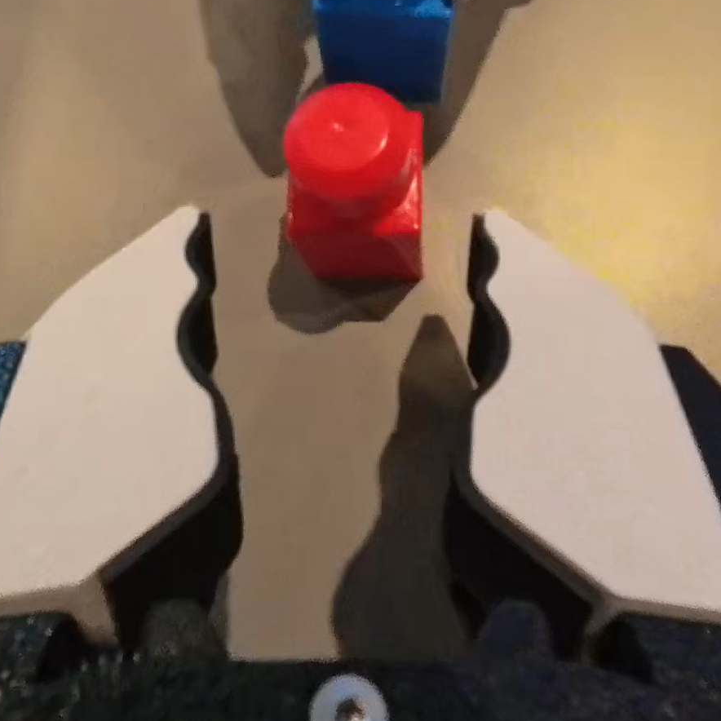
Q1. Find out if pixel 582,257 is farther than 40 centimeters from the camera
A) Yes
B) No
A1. B

